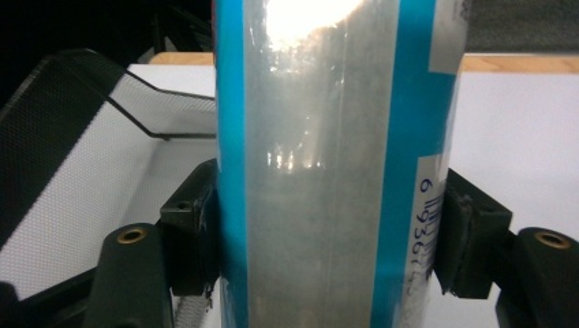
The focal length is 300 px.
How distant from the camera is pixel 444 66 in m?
0.057

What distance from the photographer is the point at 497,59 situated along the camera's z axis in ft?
1.118

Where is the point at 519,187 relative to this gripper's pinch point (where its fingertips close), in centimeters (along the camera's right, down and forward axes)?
(20.0, 1.5, 15.5)

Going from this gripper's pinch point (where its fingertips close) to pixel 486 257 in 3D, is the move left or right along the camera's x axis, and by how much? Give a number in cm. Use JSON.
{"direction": "right", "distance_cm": 3.7}

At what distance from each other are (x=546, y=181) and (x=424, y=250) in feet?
0.920

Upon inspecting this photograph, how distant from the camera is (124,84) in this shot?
0.347 metres

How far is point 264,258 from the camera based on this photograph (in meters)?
0.064

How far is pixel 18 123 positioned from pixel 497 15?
1.769 m

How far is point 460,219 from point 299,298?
0.042m

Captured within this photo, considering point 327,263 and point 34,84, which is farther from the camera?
point 34,84

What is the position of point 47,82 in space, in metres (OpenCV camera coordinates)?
(-0.245, -0.082, 0.298)

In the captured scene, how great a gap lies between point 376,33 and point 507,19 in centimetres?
174.6

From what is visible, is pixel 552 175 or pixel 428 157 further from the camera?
pixel 552 175

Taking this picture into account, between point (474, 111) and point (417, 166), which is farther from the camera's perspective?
point (474, 111)

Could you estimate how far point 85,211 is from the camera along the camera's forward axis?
373 millimetres

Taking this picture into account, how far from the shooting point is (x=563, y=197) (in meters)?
0.254

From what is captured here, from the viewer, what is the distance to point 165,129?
0.409 m

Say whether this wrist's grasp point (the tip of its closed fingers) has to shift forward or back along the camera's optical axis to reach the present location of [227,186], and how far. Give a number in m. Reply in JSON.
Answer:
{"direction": "back", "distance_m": 0.044}

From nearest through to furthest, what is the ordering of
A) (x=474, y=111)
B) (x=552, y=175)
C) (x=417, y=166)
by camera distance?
(x=417, y=166) < (x=552, y=175) < (x=474, y=111)

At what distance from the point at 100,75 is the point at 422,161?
1.233 feet

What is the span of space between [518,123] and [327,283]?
0.329 m

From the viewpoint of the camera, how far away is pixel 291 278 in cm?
6.2

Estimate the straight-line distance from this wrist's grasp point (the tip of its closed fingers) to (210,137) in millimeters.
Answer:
302

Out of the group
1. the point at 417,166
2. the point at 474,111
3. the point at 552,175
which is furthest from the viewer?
the point at 474,111

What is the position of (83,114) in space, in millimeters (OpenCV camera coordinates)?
(-247, -60, 355)

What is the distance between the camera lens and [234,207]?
0.067 metres

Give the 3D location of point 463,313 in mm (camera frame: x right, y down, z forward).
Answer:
(139, 119, 234)
